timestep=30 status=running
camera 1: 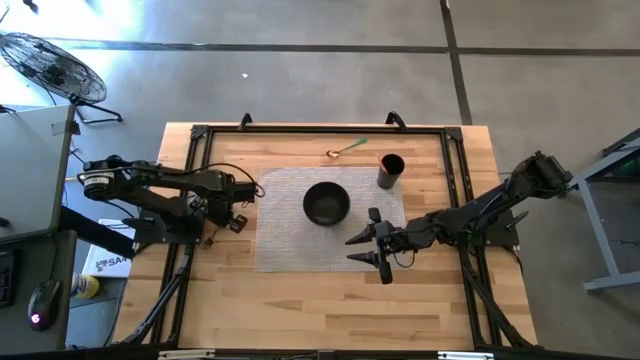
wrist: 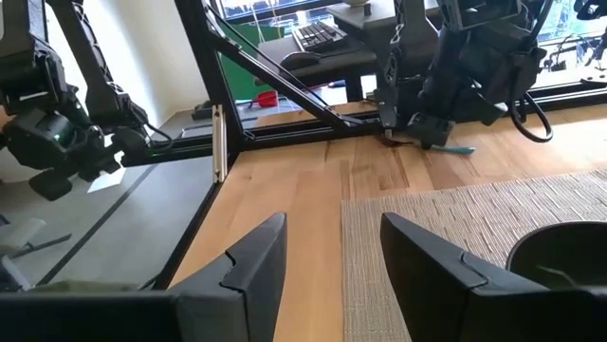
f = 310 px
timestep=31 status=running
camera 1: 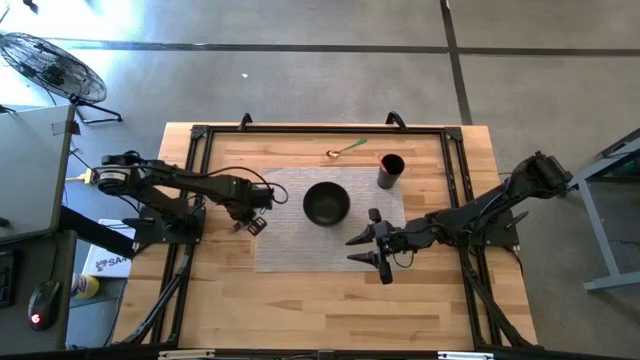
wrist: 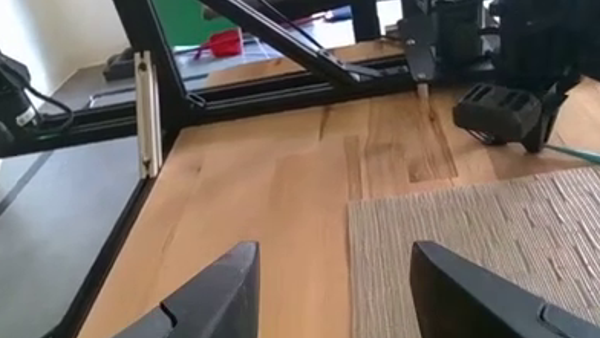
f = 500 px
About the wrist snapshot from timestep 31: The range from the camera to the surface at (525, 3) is 14.0 inches.
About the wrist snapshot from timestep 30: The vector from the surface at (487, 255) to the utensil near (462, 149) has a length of 8.7 inches.
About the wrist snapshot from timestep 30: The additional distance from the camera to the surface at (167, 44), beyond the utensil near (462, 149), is 111.9 inches.
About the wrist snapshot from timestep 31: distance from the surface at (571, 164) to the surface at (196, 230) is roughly 13.2 inches
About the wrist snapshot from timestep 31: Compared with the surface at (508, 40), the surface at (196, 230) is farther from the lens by 3.0 inches.
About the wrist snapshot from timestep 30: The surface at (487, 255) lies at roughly 12.8 inches from the camera.
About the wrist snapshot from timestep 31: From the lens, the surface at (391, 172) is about 18.5 inches away.
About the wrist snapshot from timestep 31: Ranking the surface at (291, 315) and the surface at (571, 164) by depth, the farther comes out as the surface at (571, 164).
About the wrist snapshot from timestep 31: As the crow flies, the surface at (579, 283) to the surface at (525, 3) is 7.8 inches.
